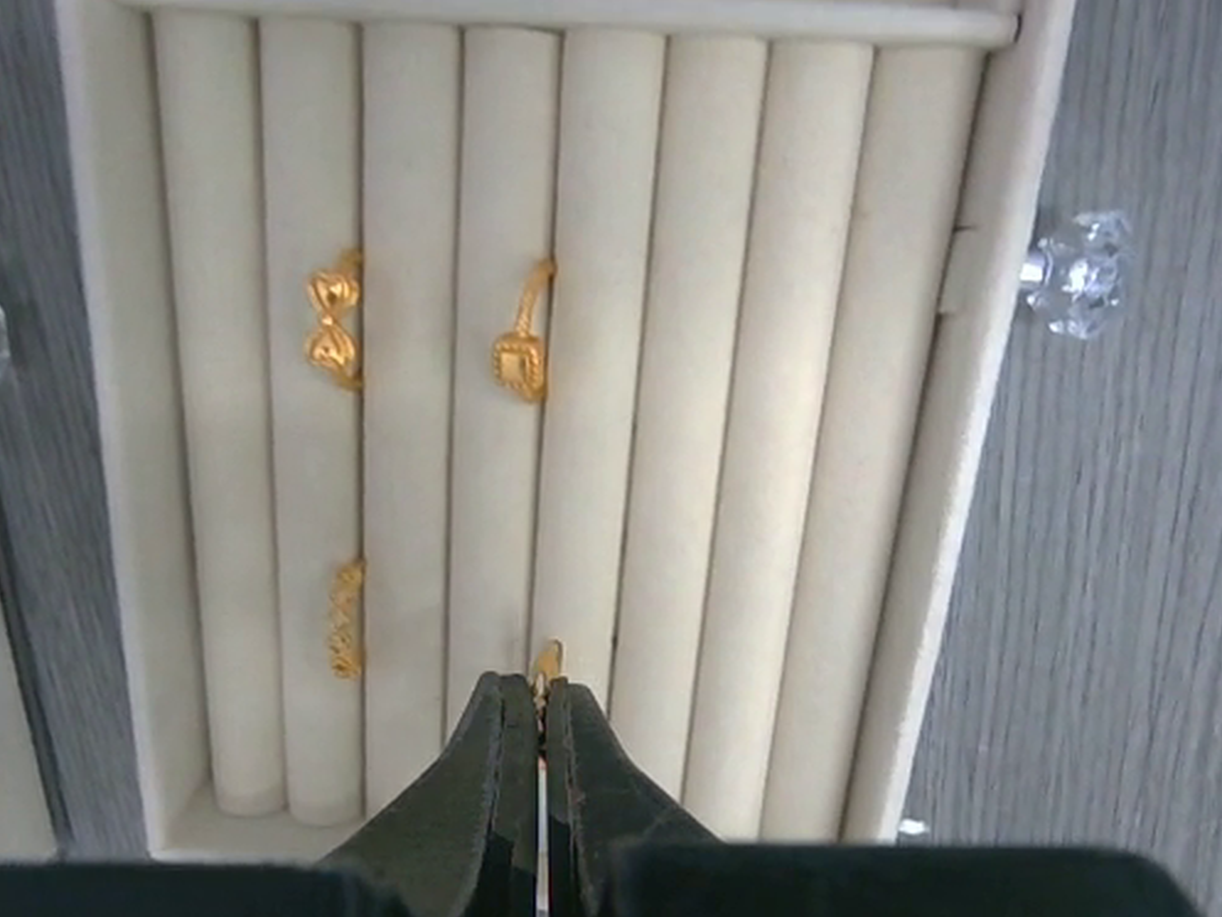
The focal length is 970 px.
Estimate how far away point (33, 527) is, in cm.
18.9
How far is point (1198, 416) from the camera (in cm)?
16.0
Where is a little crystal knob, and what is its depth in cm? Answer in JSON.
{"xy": [1080, 264], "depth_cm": 13.8}
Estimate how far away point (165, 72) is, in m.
0.14
